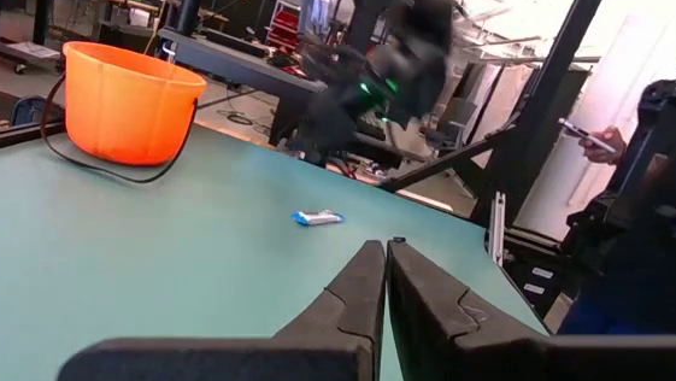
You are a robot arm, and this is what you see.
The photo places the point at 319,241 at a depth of 56 centimetres.
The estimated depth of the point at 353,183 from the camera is 85 centimetres.
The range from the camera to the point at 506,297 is 60 centimetres.
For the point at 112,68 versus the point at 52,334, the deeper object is the point at 112,68.
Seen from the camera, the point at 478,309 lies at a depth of 7 centimetres.
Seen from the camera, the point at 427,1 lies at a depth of 43 centimetres.
